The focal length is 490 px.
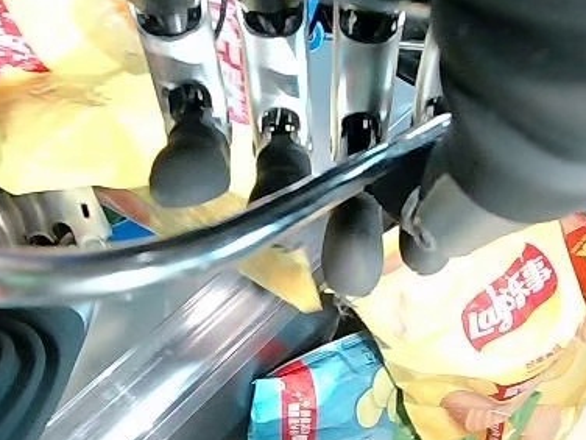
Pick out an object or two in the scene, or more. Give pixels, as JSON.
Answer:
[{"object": "metal wire handle", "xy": [150, 251]}]

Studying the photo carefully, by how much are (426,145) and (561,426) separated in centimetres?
47.9

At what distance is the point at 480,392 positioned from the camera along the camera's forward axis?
37.3cm

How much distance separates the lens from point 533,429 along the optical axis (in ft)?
1.526

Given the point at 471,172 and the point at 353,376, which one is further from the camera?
the point at 353,376

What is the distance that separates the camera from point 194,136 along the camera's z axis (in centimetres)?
13.3

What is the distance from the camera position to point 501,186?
0.078m

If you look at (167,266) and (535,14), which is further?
(167,266)

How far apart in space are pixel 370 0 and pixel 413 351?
310mm

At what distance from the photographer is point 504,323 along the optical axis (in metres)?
0.351

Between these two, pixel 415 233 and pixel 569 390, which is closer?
pixel 415 233

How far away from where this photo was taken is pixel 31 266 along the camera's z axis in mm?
79

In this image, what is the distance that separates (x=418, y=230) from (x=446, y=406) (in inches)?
12.77

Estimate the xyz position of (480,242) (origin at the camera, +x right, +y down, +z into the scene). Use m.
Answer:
(0.038, 0.005, 0.101)

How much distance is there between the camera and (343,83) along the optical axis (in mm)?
146

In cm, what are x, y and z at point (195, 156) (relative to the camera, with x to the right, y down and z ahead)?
(-2.6, -1.6, 12.9)

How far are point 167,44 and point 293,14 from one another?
36mm

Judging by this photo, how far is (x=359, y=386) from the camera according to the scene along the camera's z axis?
0.375 meters
